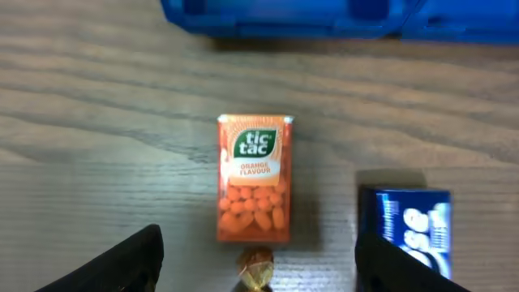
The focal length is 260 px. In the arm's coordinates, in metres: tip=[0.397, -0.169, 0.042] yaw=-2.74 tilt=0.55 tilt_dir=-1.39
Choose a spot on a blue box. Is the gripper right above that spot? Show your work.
Blue box: pixel (405, 231)
Spot straight below the gripper: (249, 222)
Error right in the image ~ 0.072 m
Error up in the image ~ -0.001 m
Image right, in the arm's axes = (cos(yaw), sin(yaw)) = (cos(-2.74), sin(-2.74)) = (-0.920, -0.391)
Image up, in the arm's axes = (-sin(yaw), cos(yaw)) = (0.391, -0.920)
Move = error right * image right + error up * image up = 0.072 * (-0.920, -0.391) + (-0.001) * (0.391, -0.920) = (-0.067, -0.027) m
Target = tip + move = (0.397, -0.169) + (-0.067, -0.027) = (0.330, -0.196) m
Length of the move = sqrt((-0.067)**2 + (-0.027)**2) = 0.072 m
Lined up (within 0.02 m)? 0.072 >= 0.02, so no
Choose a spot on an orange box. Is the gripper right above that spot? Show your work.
Orange box: pixel (253, 178)
Spot straight below the gripper: (249, 222)
Error right in the image ~ 0.002 m
Error up in the image ~ 0.022 m
Image right, in the arm's axes = (cos(yaw), sin(yaw)) = (cos(-2.74), sin(-2.74)) = (-0.920, -0.391)
Image up, in the arm's axes = (-sin(yaw), cos(yaw)) = (0.391, -0.920)
Move = error right * image right + error up * image up = 0.002 * (-0.920, -0.391) + 0.022 * (0.391, -0.920) = (0.007, -0.021) m
Target = tip + move = (0.397, -0.169) + (0.007, -0.021) = (0.404, -0.190) m
Length of the move = sqrt(0.007**2 + (-0.021)**2) = 0.022 m
Lined up (within 0.02 m)? 0.022 >= 0.02, so no
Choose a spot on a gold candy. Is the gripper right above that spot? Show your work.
Gold candy: pixel (255, 268)
Spot straight below the gripper: (249, 222)
Error right in the image ~ 0.004 m
Error up in the image ~ -0.024 m
Image right, in the arm's axes = (cos(yaw), sin(yaw)) = (cos(-2.74), sin(-2.74)) = (-0.920, -0.391)
Image up, in the arm's axes = (-sin(yaw), cos(yaw)) = (0.391, -0.920)
Move = error right * image right + error up * image up = 0.004 * (-0.920, -0.391) + (-0.024) * (0.391, -0.920) = (-0.013, 0.021) m
Target = tip + move = (0.397, -0.169) + (-0.013, 0.021) = (0.384, -0.148) m
Length of the move = sqrt((-0.013)**2 + 0.021**2) = 0.025 m
Lined up (within 0.02 m)? 0.025 >= 0.02, so no
